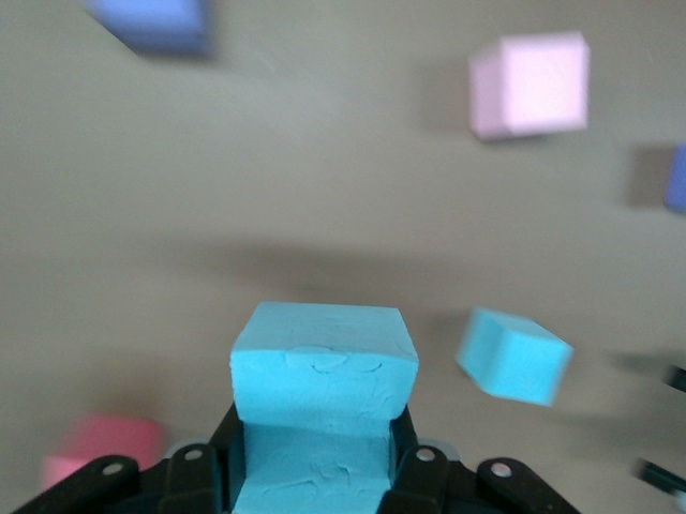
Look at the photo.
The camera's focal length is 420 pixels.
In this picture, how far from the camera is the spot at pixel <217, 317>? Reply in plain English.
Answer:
The image puts the spot at pixel <217, 317> at a depth of 0.367 metres.
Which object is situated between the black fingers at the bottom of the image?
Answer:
A light blue block is situated between the black fingers.
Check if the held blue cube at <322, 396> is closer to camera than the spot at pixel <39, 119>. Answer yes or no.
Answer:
yes
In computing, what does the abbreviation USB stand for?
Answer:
Universal Serial Bus
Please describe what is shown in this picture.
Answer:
The picture shows a black gripper holding a light blue block above a greyish surface on which several pink and blue blocks are scattered.
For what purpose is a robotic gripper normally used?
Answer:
A robotic gripper is normally used to grasp and move objects.
